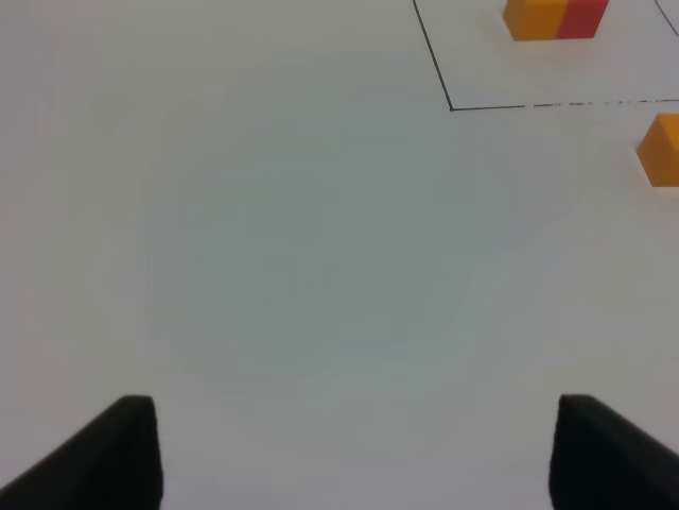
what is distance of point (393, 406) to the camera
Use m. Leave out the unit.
0.359
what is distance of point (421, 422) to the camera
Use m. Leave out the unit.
0.354
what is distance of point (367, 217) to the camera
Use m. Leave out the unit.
0.442
